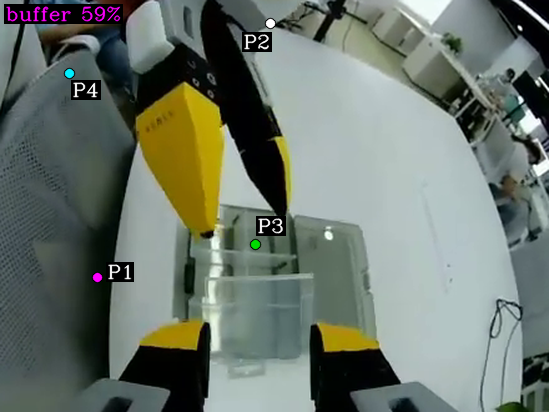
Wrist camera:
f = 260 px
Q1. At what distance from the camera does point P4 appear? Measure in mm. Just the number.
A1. 173

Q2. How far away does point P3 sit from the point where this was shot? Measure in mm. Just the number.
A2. 323

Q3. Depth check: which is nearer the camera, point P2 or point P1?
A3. point P2

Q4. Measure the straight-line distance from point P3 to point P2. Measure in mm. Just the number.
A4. 246

